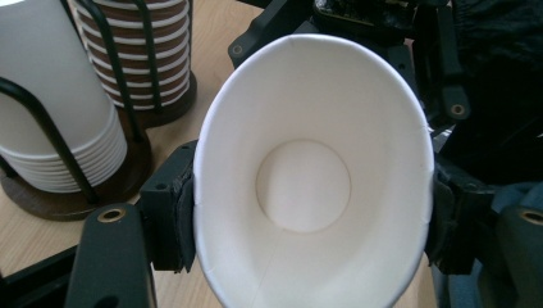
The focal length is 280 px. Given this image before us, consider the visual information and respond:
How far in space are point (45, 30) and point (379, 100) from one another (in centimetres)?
16.3

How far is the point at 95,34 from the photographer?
0.680 ft

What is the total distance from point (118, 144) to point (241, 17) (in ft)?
1.009

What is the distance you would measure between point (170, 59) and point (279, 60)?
0.193 m

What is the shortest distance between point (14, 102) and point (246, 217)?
0.476 ft

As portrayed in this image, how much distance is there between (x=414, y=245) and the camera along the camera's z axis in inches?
2.87

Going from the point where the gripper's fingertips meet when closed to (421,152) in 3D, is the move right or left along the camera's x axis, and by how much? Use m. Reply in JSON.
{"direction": "right", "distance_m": 0.031}

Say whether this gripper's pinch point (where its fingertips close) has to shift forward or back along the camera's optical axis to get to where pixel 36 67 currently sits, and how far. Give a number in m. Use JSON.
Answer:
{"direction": "forward", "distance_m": 0.030}

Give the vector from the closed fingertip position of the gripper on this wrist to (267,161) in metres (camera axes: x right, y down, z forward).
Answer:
(-0.012, 0.001, 0.008)

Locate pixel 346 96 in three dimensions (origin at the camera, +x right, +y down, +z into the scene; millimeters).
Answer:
(24, -18, 87)

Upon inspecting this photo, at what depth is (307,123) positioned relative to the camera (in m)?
0.103

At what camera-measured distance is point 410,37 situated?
13.3 centimetres

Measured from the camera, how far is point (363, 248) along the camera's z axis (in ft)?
0.288

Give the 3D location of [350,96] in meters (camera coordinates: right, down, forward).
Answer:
(0.025, -0.018, 0.087)

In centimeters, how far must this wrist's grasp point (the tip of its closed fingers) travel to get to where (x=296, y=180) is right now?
1.4

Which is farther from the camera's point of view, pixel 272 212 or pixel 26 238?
pixel 26 238

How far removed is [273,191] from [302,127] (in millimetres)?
33

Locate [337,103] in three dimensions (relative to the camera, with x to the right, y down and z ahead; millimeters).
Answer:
(21, -17, 91)

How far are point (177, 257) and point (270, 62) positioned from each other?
5.8 centimetres

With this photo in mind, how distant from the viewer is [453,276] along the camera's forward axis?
0.218m

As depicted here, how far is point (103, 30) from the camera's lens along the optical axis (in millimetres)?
168

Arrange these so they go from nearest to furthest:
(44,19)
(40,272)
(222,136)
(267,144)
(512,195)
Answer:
(40,272) → (222,136) → (267,144) → (44,19) → (512,195)

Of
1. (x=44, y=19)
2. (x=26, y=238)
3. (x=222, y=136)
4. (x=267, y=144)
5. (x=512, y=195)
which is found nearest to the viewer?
(x=222, y=136)

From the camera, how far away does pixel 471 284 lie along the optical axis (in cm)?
21.0

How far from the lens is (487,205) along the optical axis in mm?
66

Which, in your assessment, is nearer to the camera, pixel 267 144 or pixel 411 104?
pixel 411 104

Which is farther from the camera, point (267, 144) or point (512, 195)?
point (512, 195)
